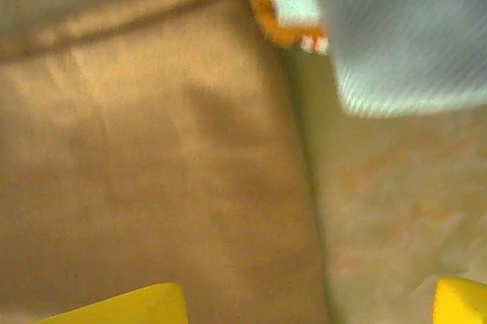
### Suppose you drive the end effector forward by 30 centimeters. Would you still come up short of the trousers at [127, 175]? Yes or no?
No

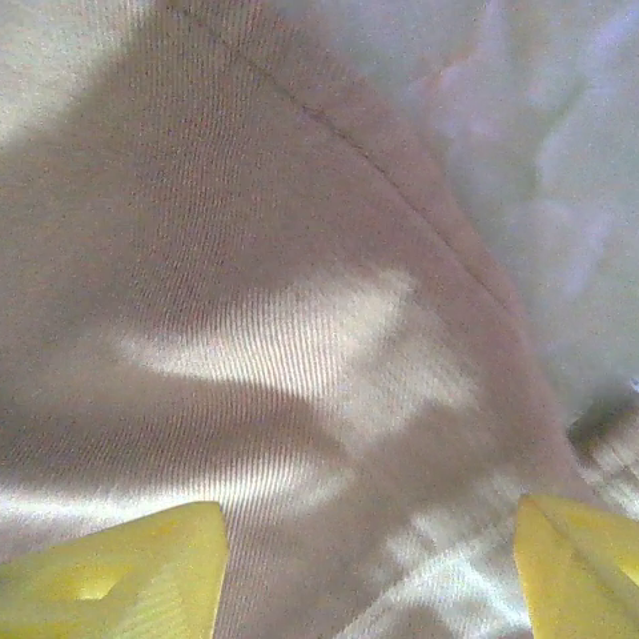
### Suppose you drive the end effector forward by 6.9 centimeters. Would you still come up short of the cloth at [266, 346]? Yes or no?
No

